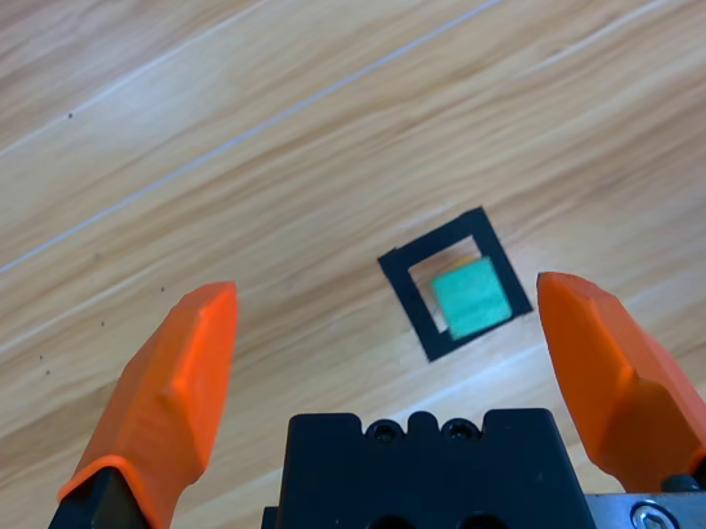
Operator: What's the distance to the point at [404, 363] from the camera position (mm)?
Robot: approx. 447 mm
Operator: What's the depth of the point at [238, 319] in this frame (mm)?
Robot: approx. 461 mm
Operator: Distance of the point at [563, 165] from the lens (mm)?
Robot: approx. 434 mm
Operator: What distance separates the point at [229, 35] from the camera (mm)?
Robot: approx. 461 mm
